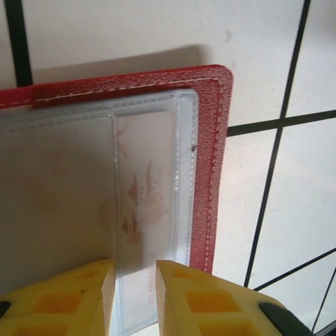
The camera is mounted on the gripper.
To be level with the holder at (219, 141), the gripper must still advance 2.2 centimeters.
Relative to where the gripper currently aims, the holder at (219, 141) lies 2.9 centimeters to the right and 3.9 centimeters up.
